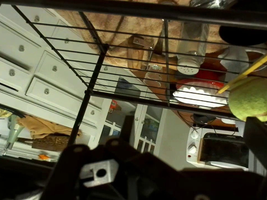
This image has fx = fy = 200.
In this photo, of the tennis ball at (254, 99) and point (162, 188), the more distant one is the tennis ball at (254, 99).
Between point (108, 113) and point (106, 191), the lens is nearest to point (106, 191).
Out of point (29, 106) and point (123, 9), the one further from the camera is point (29, 106).
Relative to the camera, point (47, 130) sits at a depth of 159.5 centimeters.
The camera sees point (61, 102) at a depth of 161.6 centimeters.
